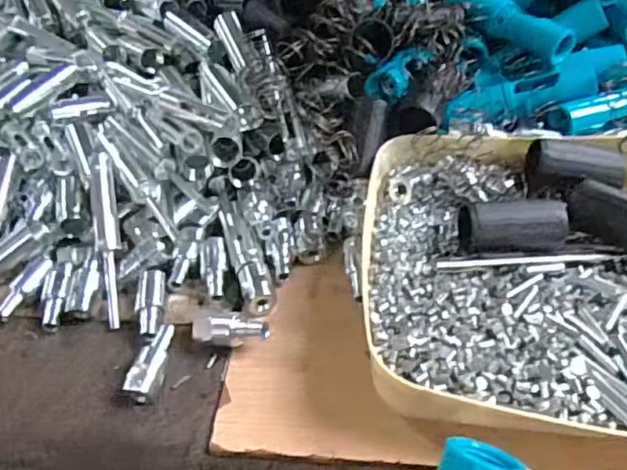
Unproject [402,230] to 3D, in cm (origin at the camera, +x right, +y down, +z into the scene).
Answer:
(6.1, -0.3, 41.7)

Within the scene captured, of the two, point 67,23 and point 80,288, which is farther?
point 67,23

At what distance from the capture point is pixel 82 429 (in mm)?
380

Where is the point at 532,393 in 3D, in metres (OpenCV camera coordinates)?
(0.115, 0.084, 0.321)

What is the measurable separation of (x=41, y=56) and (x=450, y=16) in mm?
402

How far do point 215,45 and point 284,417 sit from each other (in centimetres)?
33.4

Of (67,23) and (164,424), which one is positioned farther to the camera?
(67,23)

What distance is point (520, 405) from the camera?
318 mm

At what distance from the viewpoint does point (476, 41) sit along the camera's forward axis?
0.512 m

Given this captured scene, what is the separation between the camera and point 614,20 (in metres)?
0.519

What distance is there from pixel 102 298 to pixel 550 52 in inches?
15.44

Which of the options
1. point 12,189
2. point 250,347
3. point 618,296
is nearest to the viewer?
point 618,296

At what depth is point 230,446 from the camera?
0.359m

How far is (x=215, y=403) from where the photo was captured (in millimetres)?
380

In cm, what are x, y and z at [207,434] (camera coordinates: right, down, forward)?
(-6.4, 12.0, 36.6)

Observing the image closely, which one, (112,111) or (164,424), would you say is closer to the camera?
(164,424)

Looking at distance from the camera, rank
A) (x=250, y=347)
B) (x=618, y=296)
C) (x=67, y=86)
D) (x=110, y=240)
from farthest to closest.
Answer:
1. (x=67, y=86)
2. (x=110, y=240)
3. (x=250, y=347)
4. (x=618, y=296)

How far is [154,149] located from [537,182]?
288 mm

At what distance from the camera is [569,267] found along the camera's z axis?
1.265ft

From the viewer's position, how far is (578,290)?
369mm

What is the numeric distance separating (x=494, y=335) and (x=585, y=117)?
0.695ft

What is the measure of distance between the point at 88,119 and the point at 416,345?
0.348 m

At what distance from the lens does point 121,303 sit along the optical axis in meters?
0.443
